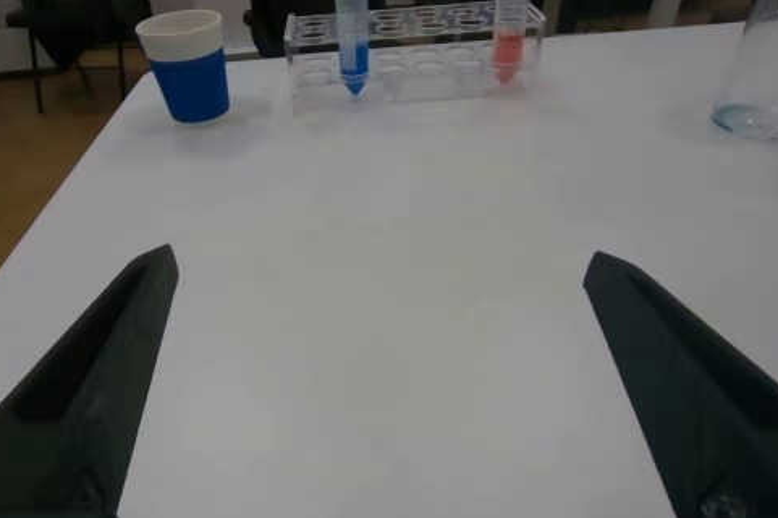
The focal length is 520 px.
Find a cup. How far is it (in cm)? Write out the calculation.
Position in the image: (180, 34)
Edge pixels: (152, 70), (226, 62)
Size in pixels = √((226 - 152)² + (70 - 62)²) = 74 px
Real size ≈ 6.7 cm
Distance = focal length × real size / size in pixels = 520 × 6.7 / 74 = 47.1 cm
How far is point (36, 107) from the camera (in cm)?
246.9
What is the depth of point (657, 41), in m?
0.590
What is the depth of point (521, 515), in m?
0.219
